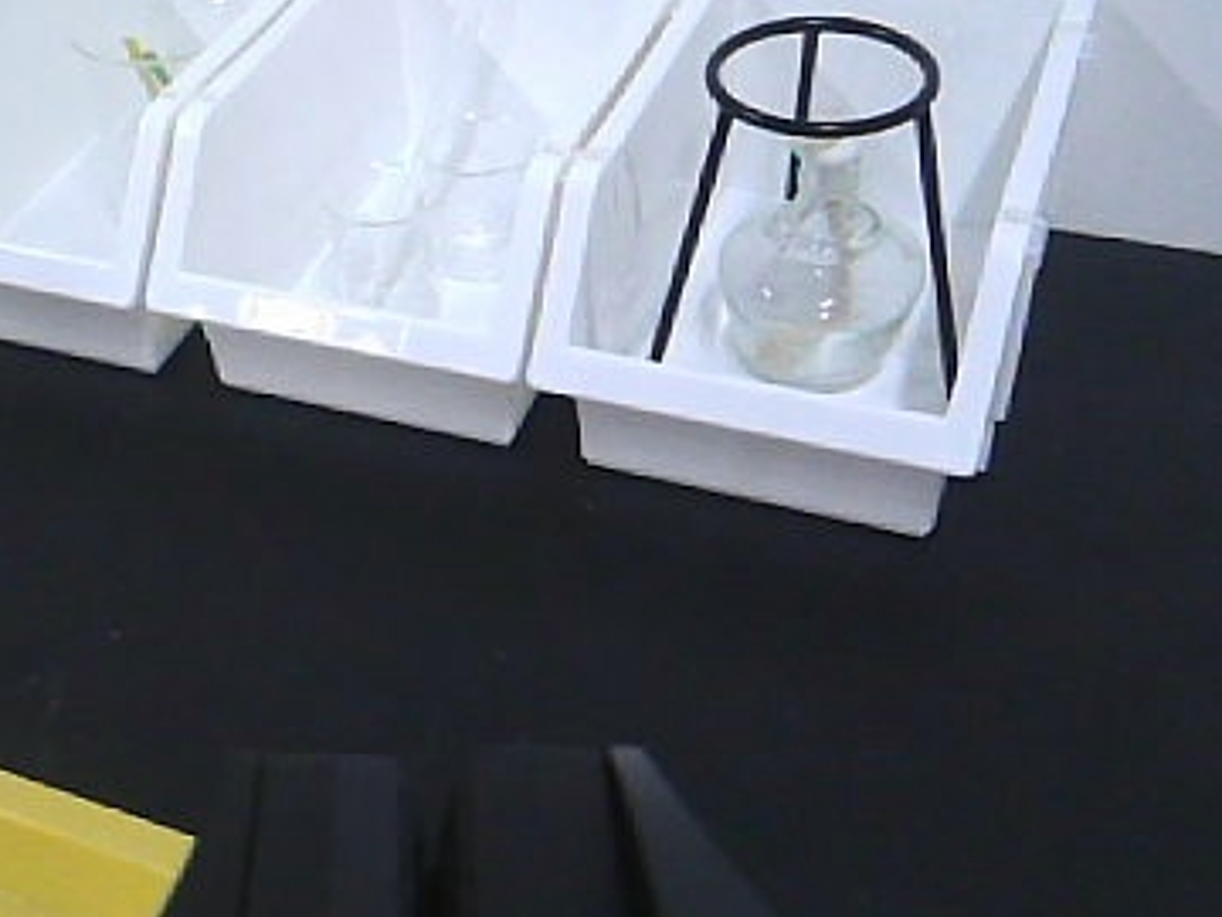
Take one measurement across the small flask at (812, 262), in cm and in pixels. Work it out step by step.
Actual size: about 7.1 cm
Opposite edges: (752, 217), (898, 327)
Size in pixels = sqrt((898 - 752)^2 + (327 - 217)^2) = 183 px
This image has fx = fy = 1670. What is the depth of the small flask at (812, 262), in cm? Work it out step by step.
Distance from the camera = focal length * actual size / size in pixels = 1670 * 7.1 / 183 = 64.8 cm
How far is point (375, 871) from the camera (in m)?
0.097
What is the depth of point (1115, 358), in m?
0.667
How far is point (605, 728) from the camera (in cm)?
54.7
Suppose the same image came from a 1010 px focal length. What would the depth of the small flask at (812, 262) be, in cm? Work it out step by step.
Distance from the camera = focal length * actual size / size in pixels = 1010 * 7.1 / 183 = 39.2 cm
